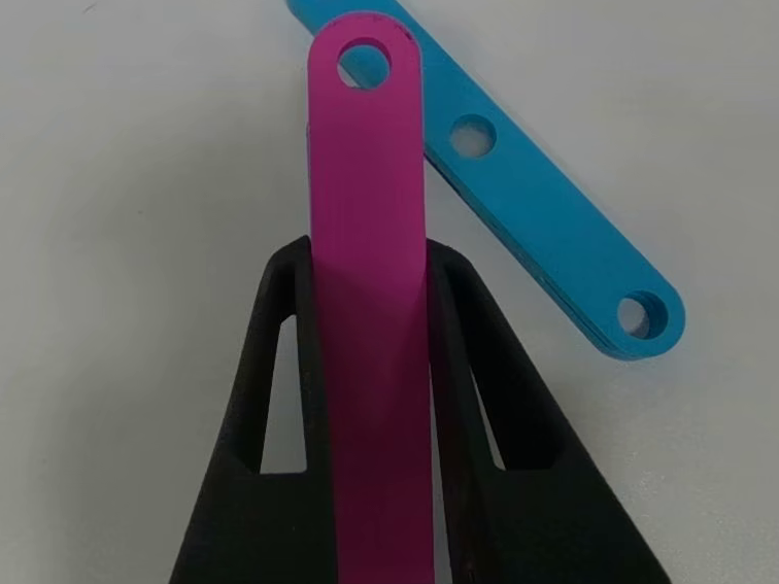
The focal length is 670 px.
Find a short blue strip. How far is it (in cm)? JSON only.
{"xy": [543, 221], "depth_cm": 13.8}
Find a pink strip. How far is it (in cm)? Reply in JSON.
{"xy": [367, 233], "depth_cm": 11.5}
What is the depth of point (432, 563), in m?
0.116
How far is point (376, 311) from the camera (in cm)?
11.5
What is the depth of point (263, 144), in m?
0.151
